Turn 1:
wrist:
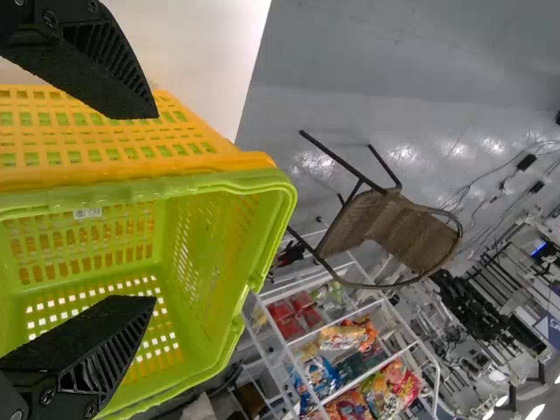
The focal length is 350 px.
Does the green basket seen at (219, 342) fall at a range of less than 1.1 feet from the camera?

No.

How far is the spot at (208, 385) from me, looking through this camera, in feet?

11.2 feet.

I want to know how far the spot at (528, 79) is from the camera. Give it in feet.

8.2 feet.

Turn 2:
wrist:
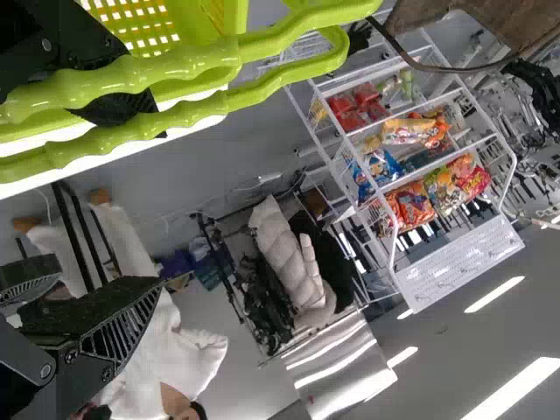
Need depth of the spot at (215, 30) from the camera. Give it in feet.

1.2 feet.

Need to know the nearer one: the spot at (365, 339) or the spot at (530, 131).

The spot at (530, 131).

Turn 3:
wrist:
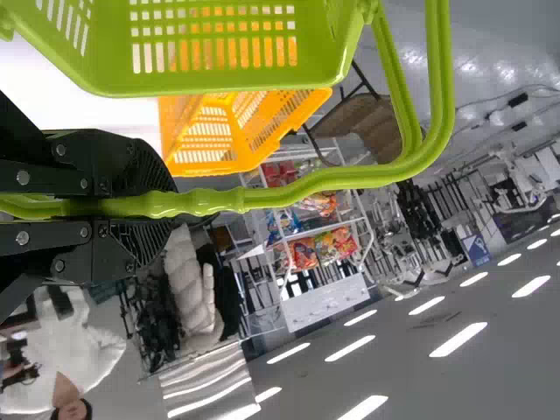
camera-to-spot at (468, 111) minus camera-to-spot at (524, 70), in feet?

2.0 feet.

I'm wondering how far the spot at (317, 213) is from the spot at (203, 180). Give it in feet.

4.2 feet.

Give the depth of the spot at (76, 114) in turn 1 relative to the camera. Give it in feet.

0.9 feet.

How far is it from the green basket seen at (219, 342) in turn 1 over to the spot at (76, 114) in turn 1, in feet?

1.0 feet.

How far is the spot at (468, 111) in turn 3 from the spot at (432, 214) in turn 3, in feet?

4.8 feet.

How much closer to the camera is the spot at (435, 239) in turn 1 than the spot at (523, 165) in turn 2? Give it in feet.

4.1 feet.

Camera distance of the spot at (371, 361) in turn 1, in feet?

6.3 feet.

